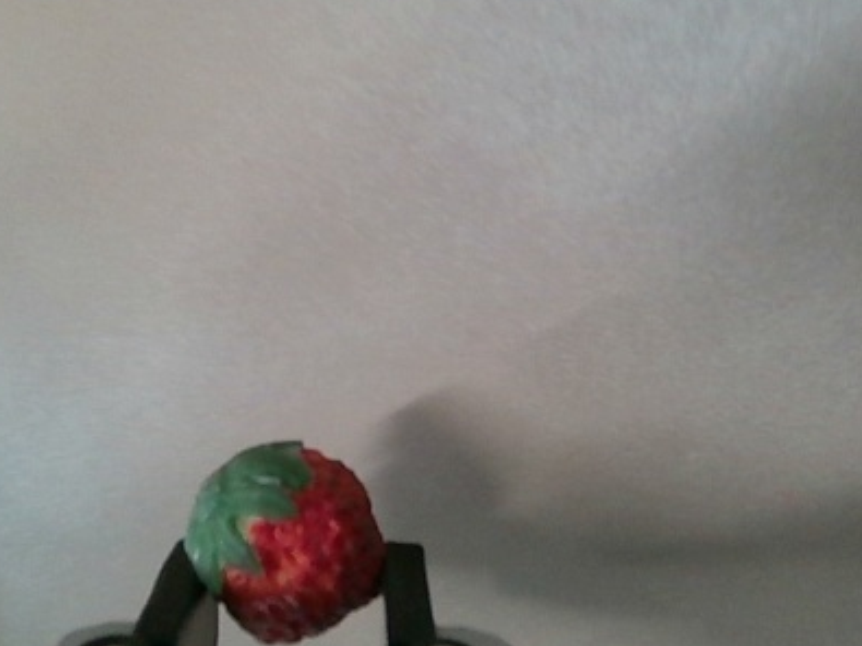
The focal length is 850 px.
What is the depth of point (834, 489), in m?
0.134
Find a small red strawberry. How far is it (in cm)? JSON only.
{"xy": [291, 537], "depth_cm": 14.2}
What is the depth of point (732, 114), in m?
0.130
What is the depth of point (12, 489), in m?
0.276
